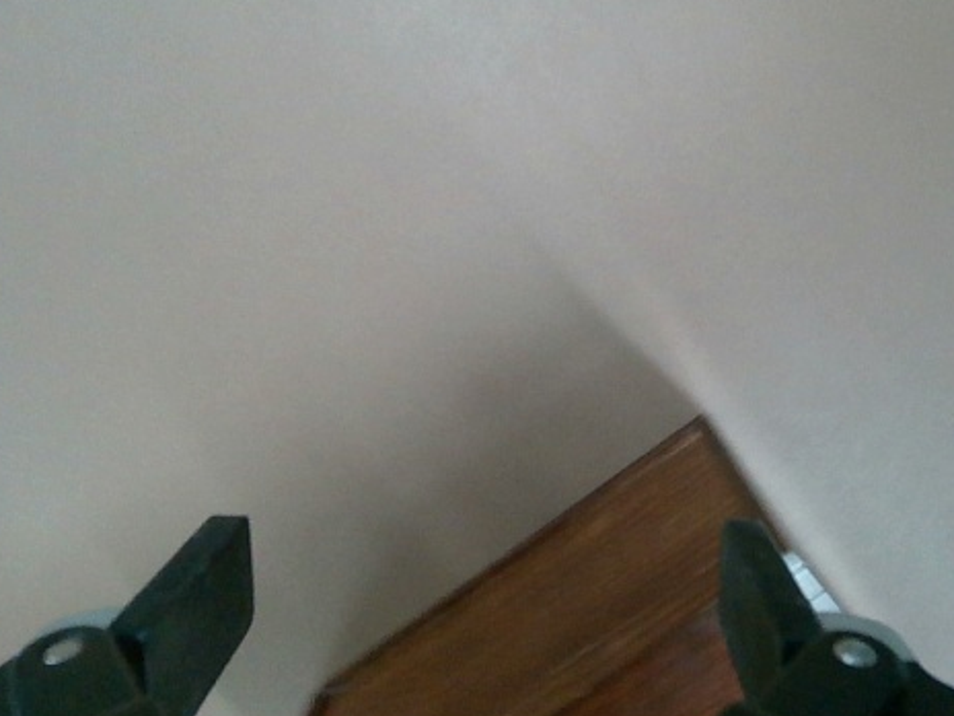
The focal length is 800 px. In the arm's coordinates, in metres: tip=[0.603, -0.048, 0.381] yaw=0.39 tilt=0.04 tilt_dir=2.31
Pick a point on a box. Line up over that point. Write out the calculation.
Box: pixel (570, 640)
Where the gripper would land: (528, 319)
Error right in the image ≈ 0.022 m
Error up in the image ≈ -0.141 m
Image right, in the arm's axes = (cos(yaw), sin(yaw)) = (cos(0.39), sin(0.39)) = (0.925, 0.380)
Image up, in the arm's axes = (-sin(yaw), cos(yaw)) = (-0.380, 0.925)
Move = error right * image right + error up * image up = 0.022 * (0.925, 0.380) + (-0.141) * (-0.380, 0.925) = (0.074, -0.122) m
Target = tip + move = (0.603, -0.048) + (0.074, -0.122) = (0.677, -0.170) m
Length of the move = sqrt(0.074^2 + (-0.122)^2) = 0.143 m
Already lined up (within 0.02 m)? 0.143 >= 0.02, so no
